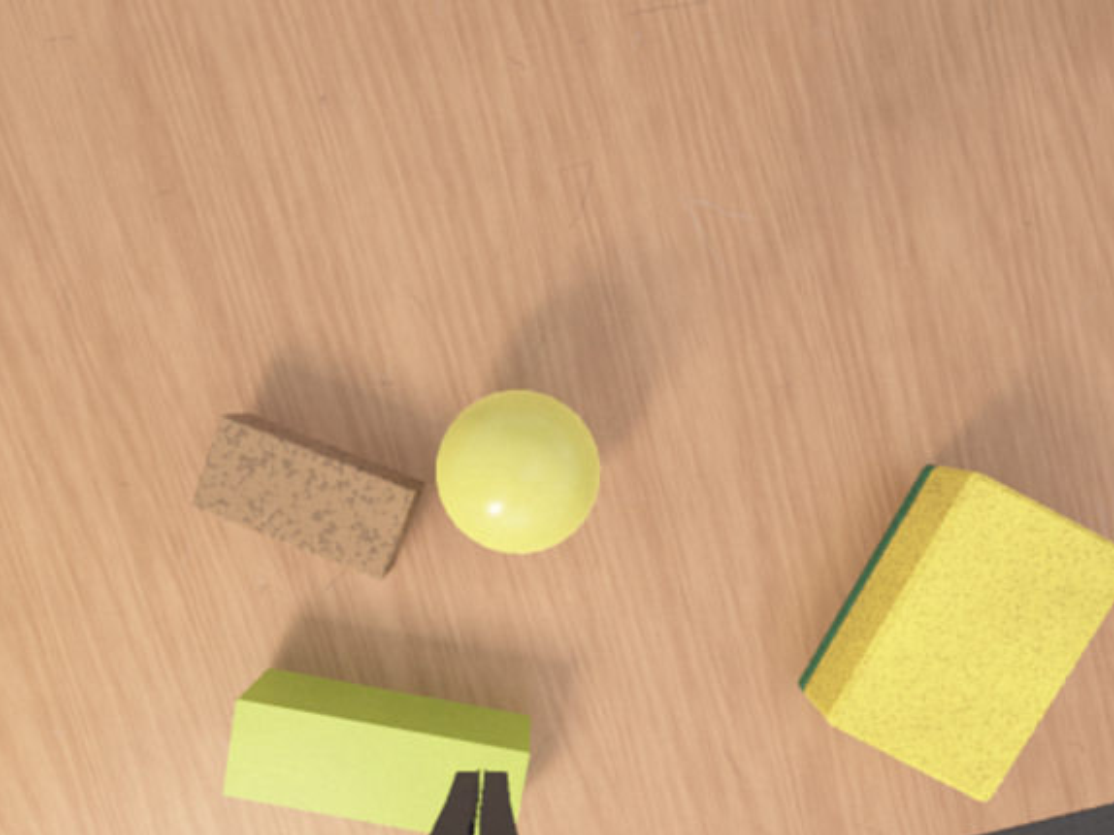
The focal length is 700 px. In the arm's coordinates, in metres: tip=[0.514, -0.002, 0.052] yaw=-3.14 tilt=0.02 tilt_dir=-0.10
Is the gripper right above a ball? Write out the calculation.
Ball: at (519, 470)
Spot straight below the gripper: (507, 622)
Error right in the image ≈ 0.006 m
Error up in the image ≈ 0.067 m
Image right, in the arm's axes = (cos(yaw), sin(yaw)) = (cos(-3.14), sin(-3.14)) = (-1.000, -0.002)
Image up, in the arm's axes = (-sin(yaw), cos(yaw)) = (0.002, -1.000)
Move = error right × image right + error up × image up = 0.006 × (-1.000, -0.002) + 0.067 × (0.002, -1.000) = (-0.006, -0.067) m
New position = tip + move = (0.514, -0.002) + (-0.006, -0.067) = (0.508, -0.069) m
Distance to move = √((-0.006)² + (-0.067)²) = 0.067 m
Lined up (within 0.02 m)? 0.067 ≥ 0.02, so no
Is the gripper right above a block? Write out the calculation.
Block: at (365, 748)
Spot straight below the gripper: (507, 622)
Error right in the image ≈ -0.049 m
Error up in the image ≈ -0.038 m
Image right, in the arm's axes = (cos(yaw), sin(yaw)) = (cos(-3.14), sin(-3.14)) = (-1.000, -0.002)
Image up, in the arm's axes = (-sin(yaw), cos(yaw)) = (0.002, -1.000)
Move = error right × image right + error up × image up = -0.049 × (-1.000, -0.002) + (-0.038) × (0.002, -1.000) = (0.049, 0.038) m
New position = tip + move = (0.514, -0.002) + (0.049, 0.038) = (0.563, 0.036) m
Distance to move = √(0.049² + 0.038²) = 0.062 m
Lined up (within 0.02 m)? 0.062 ≥ 0.02, so no
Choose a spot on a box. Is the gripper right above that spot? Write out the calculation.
Box: at (307, 494)
Spot straight below the gripper: (507, 622)
Error right in the image ≈ -0.071 m
Error up in the image ≈ 0.054 m
Image right, in the arm's axes = (cos(yaw), sin(yaw)) = (cos(-3.14), sin(-3.14)) = (-1.000, -0.002)
Image up, in the arm's axes = (-sin(yaw), cos(yaw)) = (0.002, -1.000)
Move = error right × image right + error up × image up = -0.071 × (-1.000, -0.002) + 0.054 × (0.002, -1.000) = (0.071, -0.054) m
New position = tip + move = (0.514, -0.002) + (0.071, -0.054) = (0.585, -0.056) m
Distance to move = √(0.071² + (-0.054)²) = 0.089 m
Lined up (within 0.02 m)? 0.089 ≥ 0.02, so no
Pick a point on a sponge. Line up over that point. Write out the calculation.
Sponge: at (963, 628)
Spot straight below the gripper: (507, 622)
Error right in the image ≈ 0.158 m
Error up in the image ≈ 0.013 m
Image right, in the arm's axes = (cos(yaw), sin(yaw)) = (cos(-3.14), sin(-3.14)) = (-1.000, -0.002)
Image up, in the arm's axes = (-sin(yaw), cos(yaw)) = (0.002, -1.000)
Move = error right × image right + error up × image up = 0.158 × (-1.000, -0.002) + 0.013 × (0.002, -1.000) = (-0.158, -0.013) m
New position = tip + move = (0.514, -0.002) + (-0.158, -0.013) = (0.356, -0.015) m
Distance to move = √((-0.158)² + (-0.013)²) = 0.159 m
Lined up before moving (within 0.02 m)? 0.159 ≥ 0.02, so no
